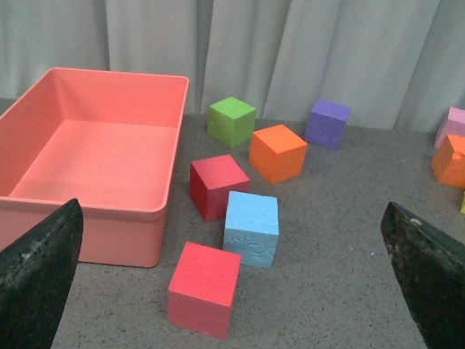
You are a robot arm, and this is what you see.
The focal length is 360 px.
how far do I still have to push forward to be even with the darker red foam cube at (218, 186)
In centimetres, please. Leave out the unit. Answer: 28.5
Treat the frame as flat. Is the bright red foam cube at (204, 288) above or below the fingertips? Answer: below
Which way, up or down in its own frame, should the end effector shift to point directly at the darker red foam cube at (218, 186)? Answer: down
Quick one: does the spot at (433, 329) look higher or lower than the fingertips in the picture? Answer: lower
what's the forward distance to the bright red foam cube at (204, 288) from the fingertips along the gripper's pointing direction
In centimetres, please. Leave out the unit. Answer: 14.1
